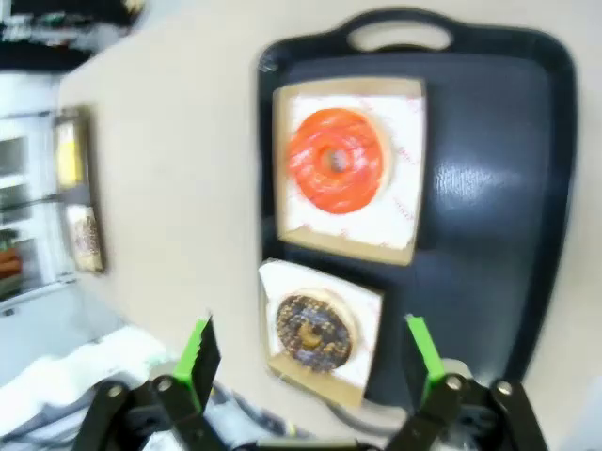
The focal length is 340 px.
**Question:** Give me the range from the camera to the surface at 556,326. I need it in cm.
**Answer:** 23.1 centimeters

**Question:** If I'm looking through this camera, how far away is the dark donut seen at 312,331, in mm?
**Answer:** 336 millimeters

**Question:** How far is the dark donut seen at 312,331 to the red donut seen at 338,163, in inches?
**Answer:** 6.7 inches

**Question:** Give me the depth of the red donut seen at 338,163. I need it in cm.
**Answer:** 27.7 centimeters

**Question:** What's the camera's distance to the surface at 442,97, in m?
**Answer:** 0.245 meters

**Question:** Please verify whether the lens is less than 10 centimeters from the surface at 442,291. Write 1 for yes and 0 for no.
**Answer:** 0

